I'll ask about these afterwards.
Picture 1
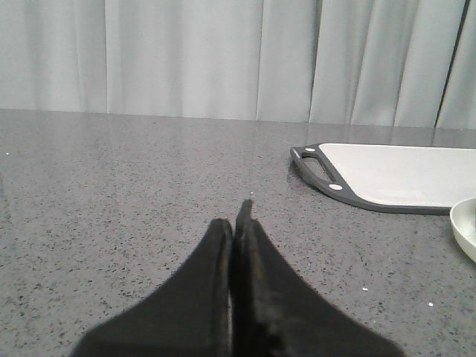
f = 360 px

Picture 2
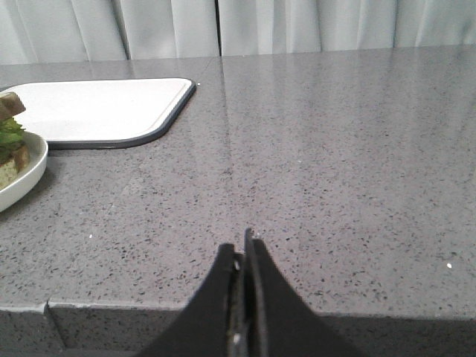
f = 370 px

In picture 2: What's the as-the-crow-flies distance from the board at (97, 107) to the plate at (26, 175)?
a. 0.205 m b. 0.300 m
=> a.
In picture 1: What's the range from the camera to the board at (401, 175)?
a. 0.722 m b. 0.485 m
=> b.
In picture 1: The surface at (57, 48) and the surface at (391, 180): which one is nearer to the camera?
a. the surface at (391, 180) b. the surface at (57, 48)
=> a.
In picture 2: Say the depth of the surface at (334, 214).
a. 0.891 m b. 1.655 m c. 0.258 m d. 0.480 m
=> c.
